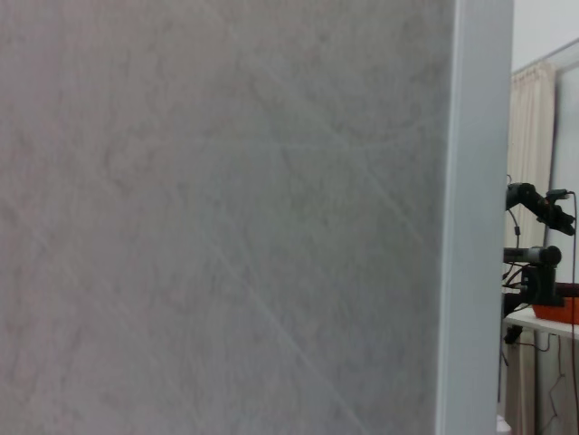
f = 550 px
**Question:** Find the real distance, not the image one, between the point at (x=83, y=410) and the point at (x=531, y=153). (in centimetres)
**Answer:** About 332.4 cm

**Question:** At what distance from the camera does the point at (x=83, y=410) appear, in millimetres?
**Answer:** About 461 mm

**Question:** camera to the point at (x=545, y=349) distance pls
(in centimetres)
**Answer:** About 330.6 cm

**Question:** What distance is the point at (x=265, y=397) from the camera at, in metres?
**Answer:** About 0.486 m

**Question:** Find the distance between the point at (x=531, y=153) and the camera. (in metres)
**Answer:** About 3.325 m

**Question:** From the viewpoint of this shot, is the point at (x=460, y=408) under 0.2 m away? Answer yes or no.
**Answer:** No

